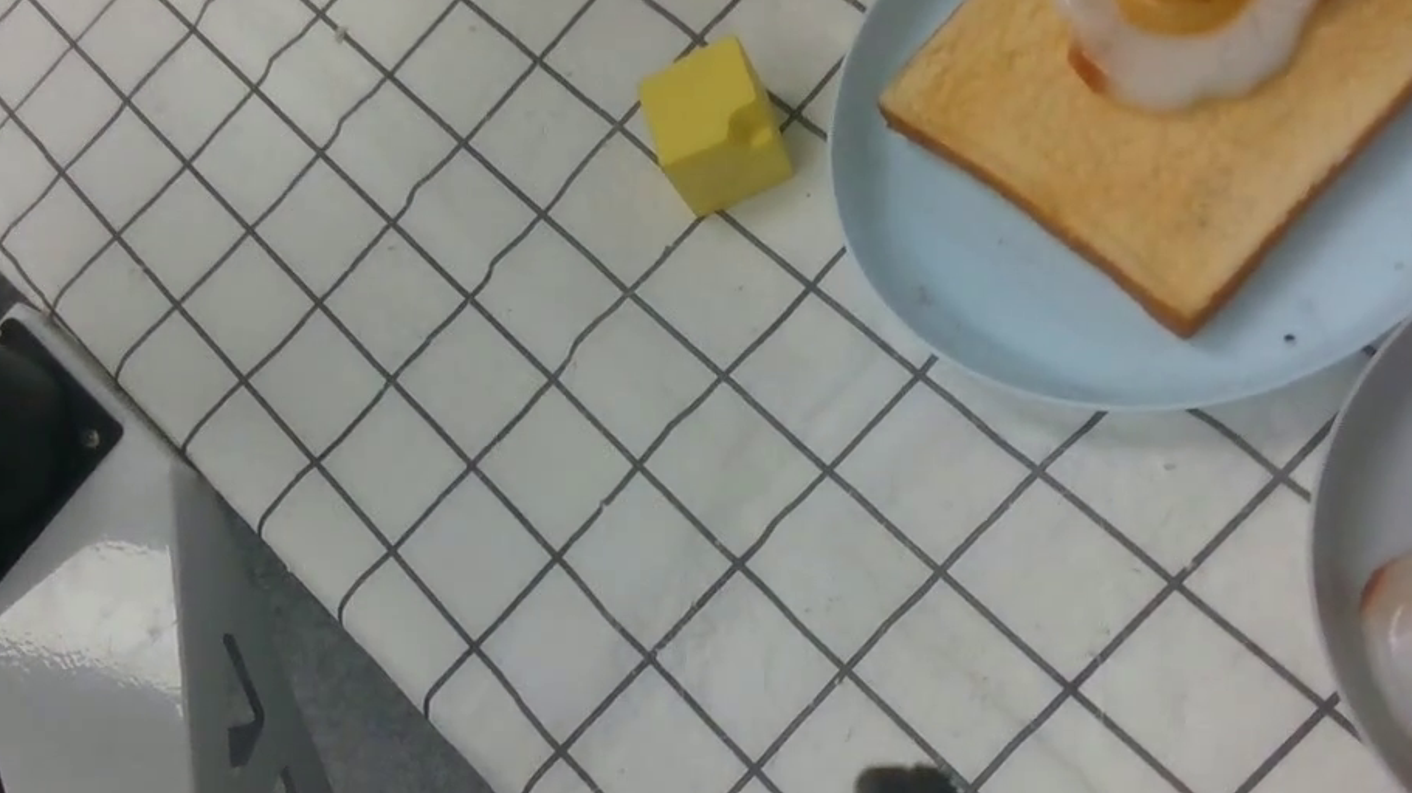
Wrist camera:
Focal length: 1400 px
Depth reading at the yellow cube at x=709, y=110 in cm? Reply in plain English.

By my estimate, the yellow cube at x=709, y=110 is 43.5 cm from the camera.

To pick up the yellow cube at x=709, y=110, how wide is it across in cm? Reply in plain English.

A gripper closing on the yellow cube at x=709, y=110 needs an opening of about 3.8 cm.

